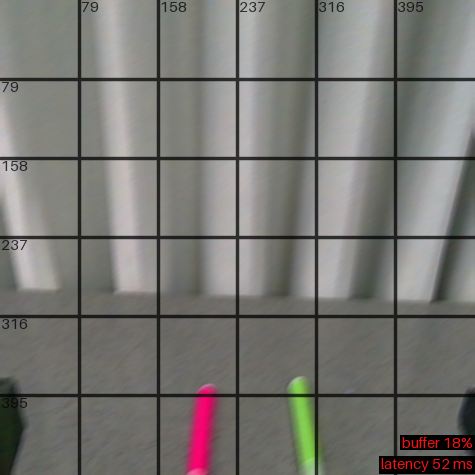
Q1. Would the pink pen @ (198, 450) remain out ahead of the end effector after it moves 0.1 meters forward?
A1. Yes

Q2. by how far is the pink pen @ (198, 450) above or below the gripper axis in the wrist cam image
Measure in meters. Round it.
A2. 0.26 down

